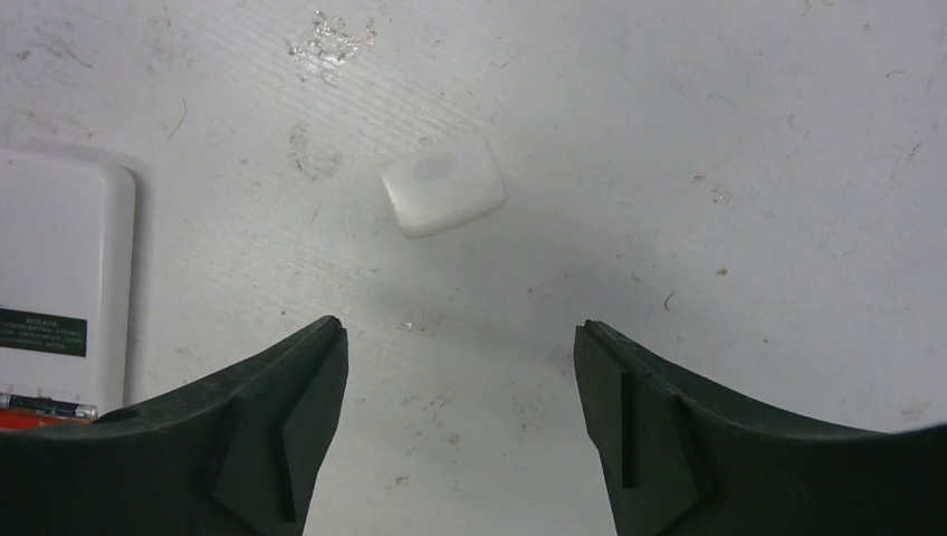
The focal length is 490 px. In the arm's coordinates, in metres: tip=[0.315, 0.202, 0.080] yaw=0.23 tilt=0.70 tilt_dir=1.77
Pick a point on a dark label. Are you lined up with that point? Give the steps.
Dark label: at (34, 332)
Going straight down, the gripper lands at: (457, 279)
Gap right in the image ≈ -0.177 m
Gap up in the image ≈ -0.018 m
Image right, in the arm's axes = (cos(yaw), sin(yaw)) = (cos(0.23), sin(0.23)) = (0.974, 0.228)
Image up, in the arm's axes = (-sin(yaw), cos(yaw)) = (-0.228, 0.974)
Move = gap right × image right + gap up × image up = -0.177 × (0.974, 0.228) + (-0.018) × (-0.228, 0.974) = (-0.168, -0.058) m
Goal = tip + move = (0.315, 0.202) + (-0.168, -0.058) = (0.147, 0.144) m
Distance to move = √((-0.168)² + (-0.058)²) = 0.178 m
Lined up (within 0.02 m)? 0.178 ≥ 0.02, so no
